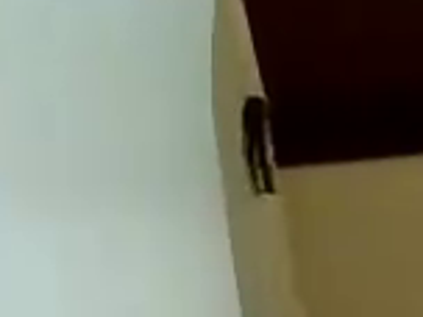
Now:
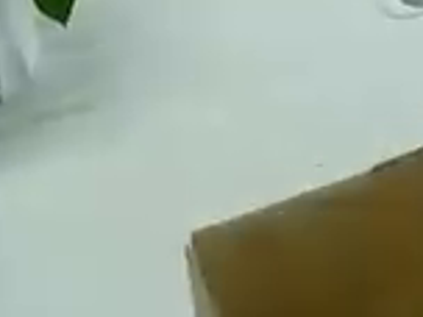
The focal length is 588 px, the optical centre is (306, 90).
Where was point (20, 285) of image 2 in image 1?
out of view
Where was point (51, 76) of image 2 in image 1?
out of view
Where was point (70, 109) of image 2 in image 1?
out of view
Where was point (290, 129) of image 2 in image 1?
out of view
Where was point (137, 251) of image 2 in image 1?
out of view
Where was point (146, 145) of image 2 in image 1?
out of view
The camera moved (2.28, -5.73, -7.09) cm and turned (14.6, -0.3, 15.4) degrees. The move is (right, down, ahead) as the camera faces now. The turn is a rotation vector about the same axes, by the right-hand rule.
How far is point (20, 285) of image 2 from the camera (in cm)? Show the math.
Match in image 1: out of view, so can't triangulate
Depth ≈ 34.9 cm
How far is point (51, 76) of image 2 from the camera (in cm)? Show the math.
Match in image 1: out of view, so can't triangulate
Depth ≈ 57.4 cm
